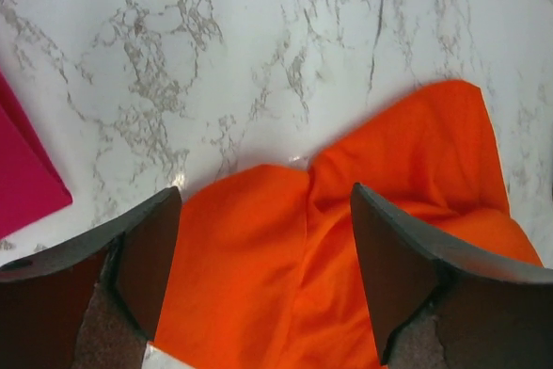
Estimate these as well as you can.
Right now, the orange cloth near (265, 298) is 0.128 meters from the gripper tips.
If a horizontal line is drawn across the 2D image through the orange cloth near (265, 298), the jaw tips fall above it.
